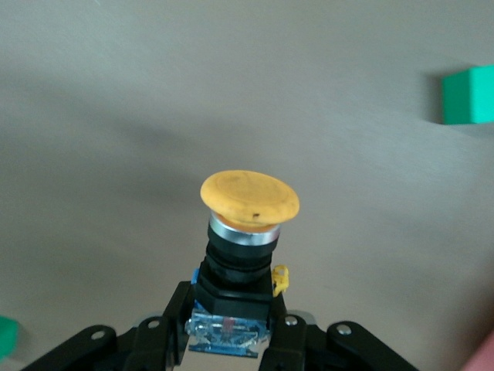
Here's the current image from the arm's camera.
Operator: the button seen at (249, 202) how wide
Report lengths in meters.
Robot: 0.043
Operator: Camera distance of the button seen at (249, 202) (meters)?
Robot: 0.122
